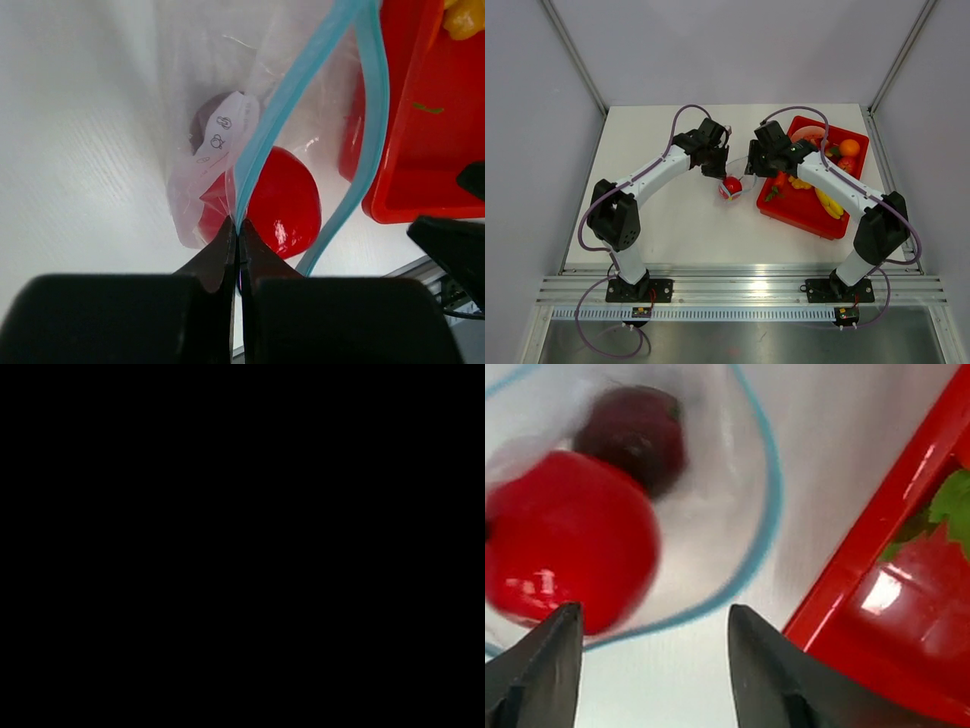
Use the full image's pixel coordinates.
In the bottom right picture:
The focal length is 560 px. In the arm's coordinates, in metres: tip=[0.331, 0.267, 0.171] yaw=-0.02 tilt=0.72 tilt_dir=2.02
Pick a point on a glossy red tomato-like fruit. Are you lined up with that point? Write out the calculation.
Glossy red tomato-like fruit: pixel (566, 539)
Spot straight below the gripper: (767, 513)
Error right in the picture ≈ -0.050 m
Error up in the picture ≈ 0.008 m (as if seen from straight overhead; perspective puts the point's pixel below the landing spot)
Picture right, in the arm's axes = (cos(yaw), sin(yaw)) = (cos(-0.02), sin(-0.02)) = (1.000, -0.020)
Picture up, in the arm's axes = (-sin(yaw), cos(yaw)) = (0.020, 1.000)
Move = error right × picture right + error up × picture up = -0.050 × (1.000, -0.020) + 0.008 × (0.020, 1.000) = (-0.050, 0.009) m
Target = tip + move = (0.331, 0.267) + (-0.050, 0.009) = (0.281, 0.276) m
Distance to move = √((-0.050)² + 0.009²) = 0.051 m
Lined up (within 0.02 m)? 0.051 ≥ 0.02, so no
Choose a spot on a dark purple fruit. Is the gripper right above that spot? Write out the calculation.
Dark purple fruit: pixel (633, 433)
Spot straight below the gripper: (767, 513)
Error right in the picture ≈ -0.049 m
Error up in the picture ≈ 0.043 m
Picture right, in the arm's axes = (cos(yaw), sin(yaw)) = (cos(-0.02), sin(-0.02)) = (1.000, -0.020)
Picture up, in the arm's axes = (-sin(yaw), cos(yaw)) = (0.020, 1.000)
Move = error right × picture right + error up × picture up = -0.049 × (1.000, -0.020) + 0.043 × (0.020, 1.000) = (-0.048, 0.044) m
Target = tip + move = (0.331, 0.267) + (-0.048, 0.044) = (0.283, 0.311) m
Distance to move = √((-0.048)² + 0.044²) = 0.065 m
Lined up (within 0.02 m)? 0.065 ≥ 0.02, so no
